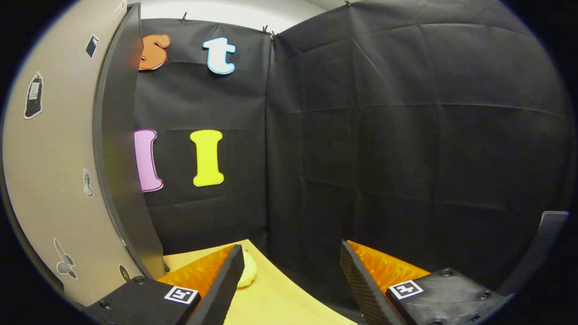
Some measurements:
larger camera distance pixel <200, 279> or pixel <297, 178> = pixel <297, 178>
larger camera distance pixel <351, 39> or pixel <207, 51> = pixel <207, 51>
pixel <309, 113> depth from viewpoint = 85.2 cm
